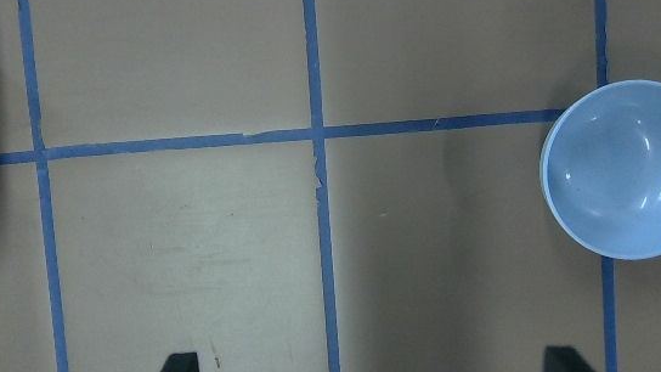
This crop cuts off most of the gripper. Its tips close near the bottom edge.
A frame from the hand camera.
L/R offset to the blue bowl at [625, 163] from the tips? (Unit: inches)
From here, 9.3 inches to the right.

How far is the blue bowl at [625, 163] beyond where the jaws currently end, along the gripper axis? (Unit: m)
Around 0.313 metres to go.

